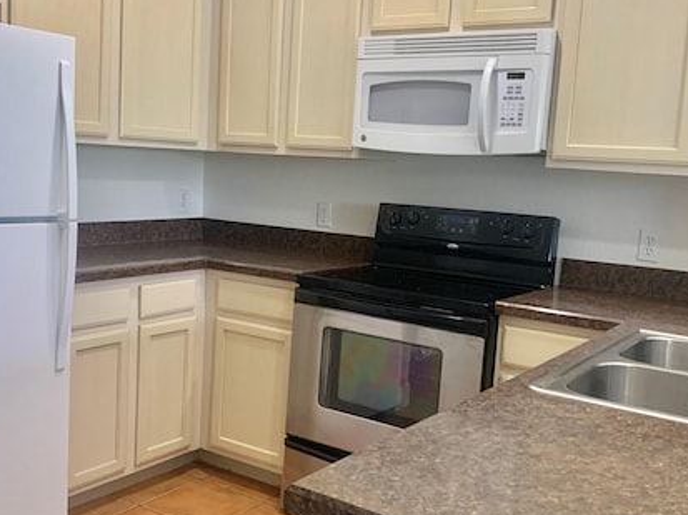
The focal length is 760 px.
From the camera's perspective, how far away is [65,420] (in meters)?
2.44

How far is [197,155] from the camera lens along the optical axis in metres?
3.77

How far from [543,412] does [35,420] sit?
1.66 m

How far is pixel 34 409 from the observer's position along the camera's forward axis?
7.61 feet

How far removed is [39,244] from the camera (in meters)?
2.25

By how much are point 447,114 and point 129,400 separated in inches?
62.9

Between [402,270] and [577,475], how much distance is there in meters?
2.06

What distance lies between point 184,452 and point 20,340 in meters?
1.16

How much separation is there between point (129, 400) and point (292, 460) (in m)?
0.67

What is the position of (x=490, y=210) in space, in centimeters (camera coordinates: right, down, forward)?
(58, -18, 302)

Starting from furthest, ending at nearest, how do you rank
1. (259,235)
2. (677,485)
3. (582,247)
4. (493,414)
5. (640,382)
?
(259,235)
(582,247)
(640,382)
(493,414)
(677,485)

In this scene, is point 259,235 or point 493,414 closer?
point 493,414

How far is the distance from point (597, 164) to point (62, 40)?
173cm

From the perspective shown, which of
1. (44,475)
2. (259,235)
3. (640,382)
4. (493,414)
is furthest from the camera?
(259,235)

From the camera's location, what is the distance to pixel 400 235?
10.2 ft

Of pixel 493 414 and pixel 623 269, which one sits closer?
pixel 493 414

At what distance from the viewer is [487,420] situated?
4.16ft

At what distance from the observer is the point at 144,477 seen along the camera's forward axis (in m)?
3.13

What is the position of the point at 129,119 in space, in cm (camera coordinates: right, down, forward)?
(-86, -56, 304)

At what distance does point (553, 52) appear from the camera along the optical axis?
2.53 metres

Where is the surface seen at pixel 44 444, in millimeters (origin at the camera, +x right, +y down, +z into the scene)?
(-939, 584, 2366)

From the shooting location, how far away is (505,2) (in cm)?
263
